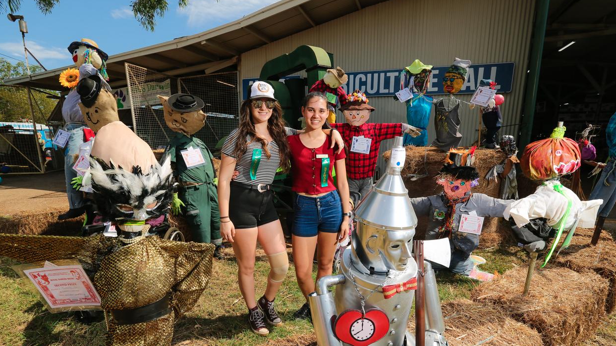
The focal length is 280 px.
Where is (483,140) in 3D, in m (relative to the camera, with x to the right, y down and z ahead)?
(2.94, -0.55, 4.75)

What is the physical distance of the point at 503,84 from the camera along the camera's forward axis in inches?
215

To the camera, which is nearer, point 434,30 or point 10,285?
point 10,285

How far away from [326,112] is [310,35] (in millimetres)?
5562

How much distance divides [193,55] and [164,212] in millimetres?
7462

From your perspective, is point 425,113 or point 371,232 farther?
point 425,113

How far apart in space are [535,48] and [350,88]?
11.2 feet

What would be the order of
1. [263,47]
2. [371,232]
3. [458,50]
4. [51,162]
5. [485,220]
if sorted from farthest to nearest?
1. [51,162]
2. [263,47]
3. [458,50]
4. [485,220]
5. [371,232]

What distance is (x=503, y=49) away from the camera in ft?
17.7

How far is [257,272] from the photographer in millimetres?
3376

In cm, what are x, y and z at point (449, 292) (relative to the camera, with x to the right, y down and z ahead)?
(143, 122, 287)

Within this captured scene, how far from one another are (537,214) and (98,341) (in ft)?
11.8

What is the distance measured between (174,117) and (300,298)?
248 cm

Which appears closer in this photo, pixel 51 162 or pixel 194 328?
pixel 194 328

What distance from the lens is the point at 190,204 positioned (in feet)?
10.8

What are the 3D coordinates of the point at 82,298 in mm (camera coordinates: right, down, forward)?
(-1209, 673, 1496)

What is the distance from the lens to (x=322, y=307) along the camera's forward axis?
115 centimetres

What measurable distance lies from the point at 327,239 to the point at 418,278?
1.03 m

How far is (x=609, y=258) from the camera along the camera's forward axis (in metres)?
2.63

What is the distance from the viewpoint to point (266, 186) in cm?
209

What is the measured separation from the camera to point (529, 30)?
17.1 ft

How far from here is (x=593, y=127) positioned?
12.6 ft

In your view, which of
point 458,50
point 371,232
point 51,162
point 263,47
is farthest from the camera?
point 51,162
